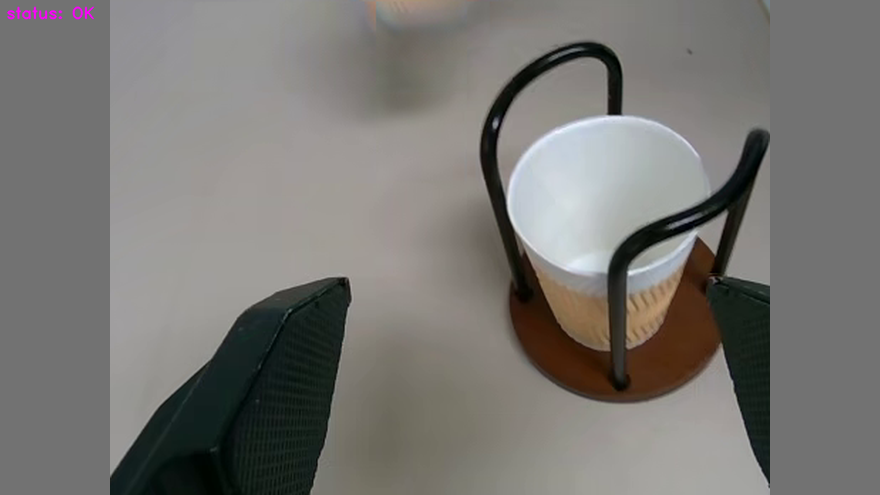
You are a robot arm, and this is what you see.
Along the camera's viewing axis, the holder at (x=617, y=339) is 216 mm out.
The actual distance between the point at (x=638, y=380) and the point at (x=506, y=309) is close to 74 mm.
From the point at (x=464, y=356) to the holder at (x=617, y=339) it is 86 mm.
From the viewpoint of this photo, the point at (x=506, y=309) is 287 mm away.
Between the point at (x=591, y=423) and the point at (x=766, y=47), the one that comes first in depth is the point at (x=591, y=423).
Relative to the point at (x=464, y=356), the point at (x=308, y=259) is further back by 57 mm.
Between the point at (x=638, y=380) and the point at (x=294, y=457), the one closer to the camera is the point at (x=294, y=457).
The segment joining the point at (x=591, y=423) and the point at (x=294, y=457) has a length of 199 mm.
